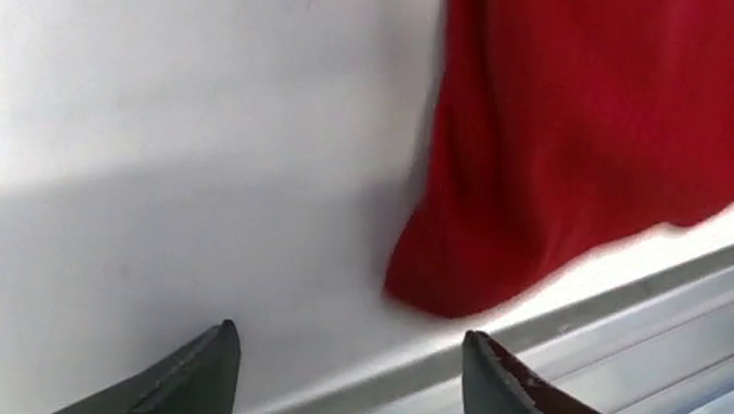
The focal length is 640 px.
<question>Looking down the gripper's axis, how far ahead of the tips is the red cloth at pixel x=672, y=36?</question>
<answer>roughly 7.4 centimetres</answer>
<question>How far should the hand move laterally to line up with the red cloth?</question>
<answer>right 8.5 centimetres</answer>
